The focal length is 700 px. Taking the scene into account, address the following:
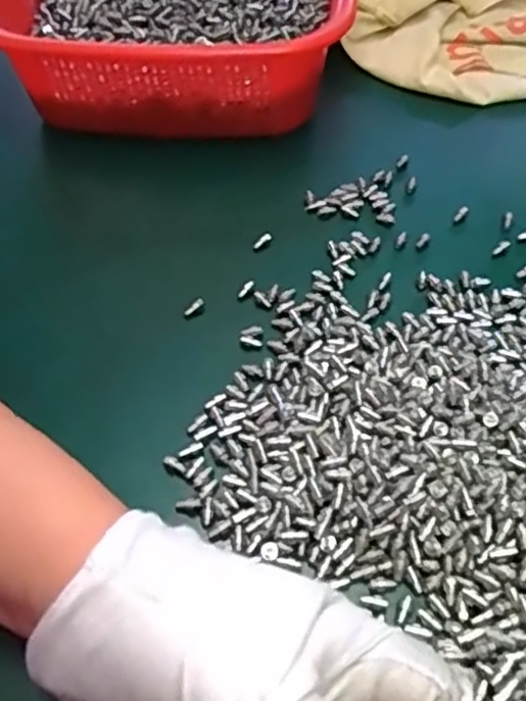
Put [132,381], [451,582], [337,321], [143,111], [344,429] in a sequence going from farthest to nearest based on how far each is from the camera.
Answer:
[132,381], [143,111], [337,321], [344,429], [451,582]

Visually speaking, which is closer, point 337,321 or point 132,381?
point 337,321

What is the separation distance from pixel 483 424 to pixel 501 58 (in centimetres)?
27.6

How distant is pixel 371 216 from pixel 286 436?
138 millimetres

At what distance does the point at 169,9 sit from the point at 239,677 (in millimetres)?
345

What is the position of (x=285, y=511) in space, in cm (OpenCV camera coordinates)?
(0.9, 5.9, 27.1)

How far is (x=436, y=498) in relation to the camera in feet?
0.87

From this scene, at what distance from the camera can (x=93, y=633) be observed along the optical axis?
0.641 feet

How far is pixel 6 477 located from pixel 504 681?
17.0 cm

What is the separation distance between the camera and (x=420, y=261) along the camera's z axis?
34.6 cm

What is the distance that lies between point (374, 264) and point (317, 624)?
0.631 feet

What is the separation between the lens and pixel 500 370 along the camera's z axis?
0.30 m

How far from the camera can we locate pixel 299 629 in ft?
0.65

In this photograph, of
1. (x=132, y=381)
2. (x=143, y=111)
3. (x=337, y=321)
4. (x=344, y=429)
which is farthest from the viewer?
(x=132, y=381)

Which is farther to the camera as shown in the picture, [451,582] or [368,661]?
[451,582]

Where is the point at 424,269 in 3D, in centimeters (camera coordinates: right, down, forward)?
(8.1, -4.1, 34.2)

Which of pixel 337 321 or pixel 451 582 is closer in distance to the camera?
pixel 451 582

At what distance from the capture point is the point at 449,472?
269 millimetres

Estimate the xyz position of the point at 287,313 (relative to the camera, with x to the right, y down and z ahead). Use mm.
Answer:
(12, -18, 327)

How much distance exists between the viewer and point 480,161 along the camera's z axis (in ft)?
1.26

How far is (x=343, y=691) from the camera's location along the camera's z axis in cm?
19.9

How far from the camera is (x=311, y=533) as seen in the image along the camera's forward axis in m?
0.27

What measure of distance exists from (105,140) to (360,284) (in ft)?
0.58
